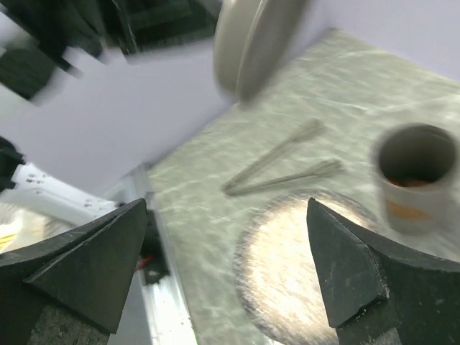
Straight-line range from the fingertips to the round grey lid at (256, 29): 9.1 centimetres.
